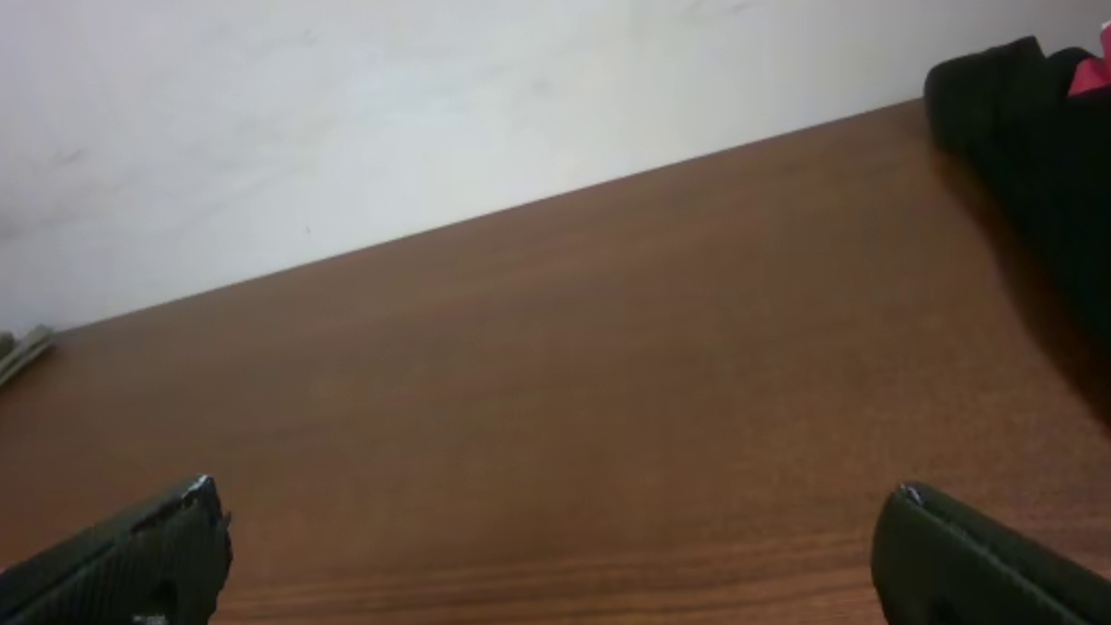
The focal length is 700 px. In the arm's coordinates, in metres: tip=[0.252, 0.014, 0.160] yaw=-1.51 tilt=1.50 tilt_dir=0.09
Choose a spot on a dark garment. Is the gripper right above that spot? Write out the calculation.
Dark garment: pixel (1105, 165)
Going straight down, the gripper lands: below the image
Error right in the image ~ 0.261 m
Error up in the image ~ 0.281 m
Image right, in the arm's axes = (cos(yaw), sin(yaw)) = (cos(-1.51), sin(-1.51)) = (0.061, -0.998)
Image up, in the arm's axes = (-sin(yaw), cos(yaw)) = (0.998, 0.061)
Move = error right * image right + error up * image up = 0.261 * (0.061, -0.998) + 0.281 * (0.998, 0.061) = (0.296, -0.243) m
New position = tip + move = (0.252, 0.014) + (0.296, -0.243) = (0.548, -0.229) m
Length of the move = sqrt(0.296**2 + (-0.243)**2) = 0.383 m
Lined up (within 0.02 m)? 0.383 >= 0.02, so no
